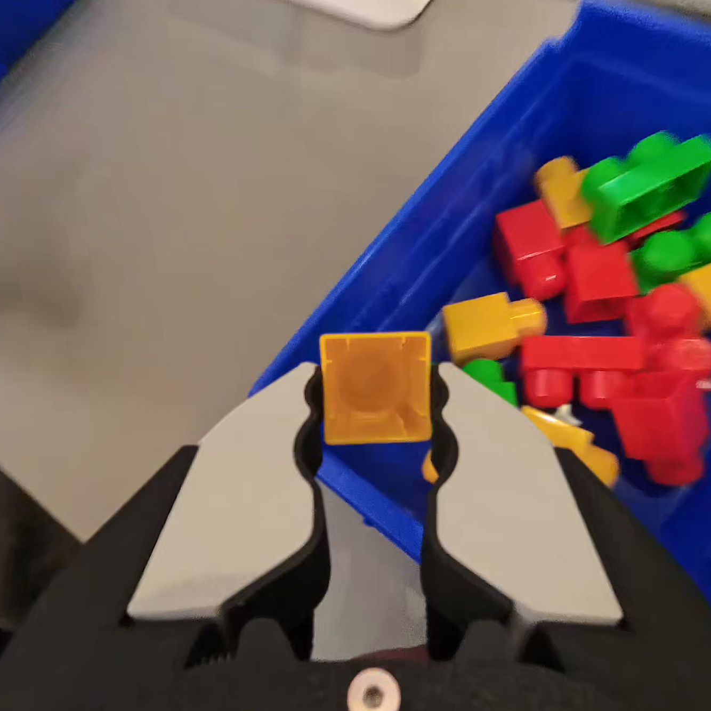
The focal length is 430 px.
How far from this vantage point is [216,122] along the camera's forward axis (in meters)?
0.419

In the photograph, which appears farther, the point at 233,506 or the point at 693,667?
the point at 233,506

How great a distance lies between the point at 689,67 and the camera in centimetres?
23.4

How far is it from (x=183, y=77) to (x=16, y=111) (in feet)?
0.581

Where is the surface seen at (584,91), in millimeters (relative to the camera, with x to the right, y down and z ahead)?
(143, -160, 277)

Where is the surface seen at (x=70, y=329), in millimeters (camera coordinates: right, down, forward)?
(-227, -17, 363)

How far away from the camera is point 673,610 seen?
56 mm

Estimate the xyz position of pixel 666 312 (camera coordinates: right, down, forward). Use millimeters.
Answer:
(172, -22, 231)

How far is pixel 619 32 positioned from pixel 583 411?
0.209 meters

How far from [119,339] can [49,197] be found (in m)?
0.174

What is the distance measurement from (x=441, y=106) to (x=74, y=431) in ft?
1.264

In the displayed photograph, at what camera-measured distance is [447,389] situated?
11.2 cm

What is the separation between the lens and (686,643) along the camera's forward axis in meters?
0.052

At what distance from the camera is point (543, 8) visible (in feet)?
1.294

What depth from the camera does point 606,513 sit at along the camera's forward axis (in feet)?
0.237

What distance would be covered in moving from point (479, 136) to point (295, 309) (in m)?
0.166

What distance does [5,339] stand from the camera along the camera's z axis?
0.372 meters

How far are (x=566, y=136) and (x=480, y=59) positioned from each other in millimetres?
132

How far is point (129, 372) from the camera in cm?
33.7

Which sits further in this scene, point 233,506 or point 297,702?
point 233,506
